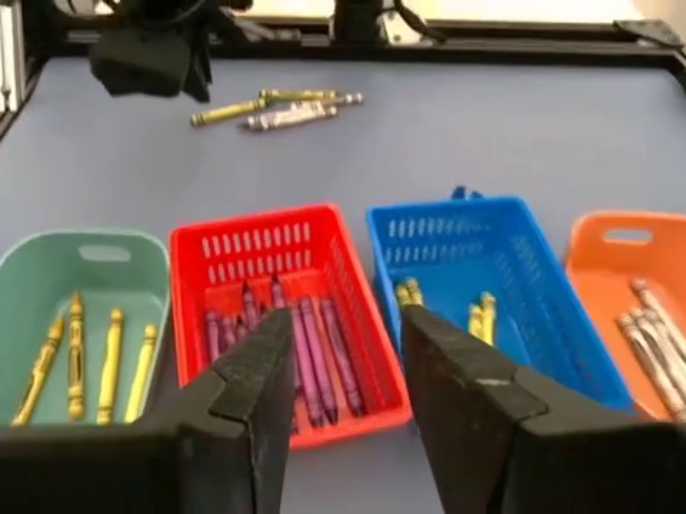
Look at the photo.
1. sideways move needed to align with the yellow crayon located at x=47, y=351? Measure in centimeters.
17.3 cm to the left
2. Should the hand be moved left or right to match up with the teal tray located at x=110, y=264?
left
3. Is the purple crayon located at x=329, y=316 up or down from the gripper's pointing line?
down
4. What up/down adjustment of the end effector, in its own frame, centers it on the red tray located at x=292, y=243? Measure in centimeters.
5.1 cm down
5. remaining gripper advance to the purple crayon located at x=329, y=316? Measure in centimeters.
about 18.7 cm
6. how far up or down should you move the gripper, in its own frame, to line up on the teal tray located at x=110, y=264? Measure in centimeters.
5.9 cm down
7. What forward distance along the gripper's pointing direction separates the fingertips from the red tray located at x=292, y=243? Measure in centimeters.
about 21.8 cm
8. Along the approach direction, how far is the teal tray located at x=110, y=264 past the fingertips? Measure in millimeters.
about 196 mm
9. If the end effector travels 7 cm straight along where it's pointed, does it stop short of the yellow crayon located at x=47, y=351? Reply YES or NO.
YES
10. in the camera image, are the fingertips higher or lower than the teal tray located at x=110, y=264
lower
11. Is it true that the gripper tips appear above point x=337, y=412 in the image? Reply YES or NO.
YES
